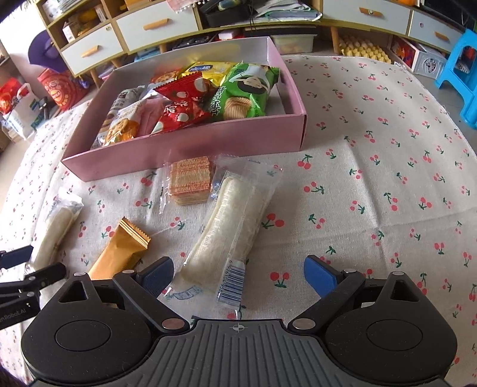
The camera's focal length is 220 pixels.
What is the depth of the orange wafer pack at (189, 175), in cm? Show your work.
True span ~ 3.9 cm
Endpoints: (188, 159), (191, 204)
Span in pixels = sqrt((191 - 188)**2 + (204 - 159)**2) = 45 px
Depth = focal length * true span / span in pixels = 220 * 3.9 / 45 = 19.1 cm
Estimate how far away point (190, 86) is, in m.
0.183
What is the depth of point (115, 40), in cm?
71.9
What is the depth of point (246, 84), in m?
0.190
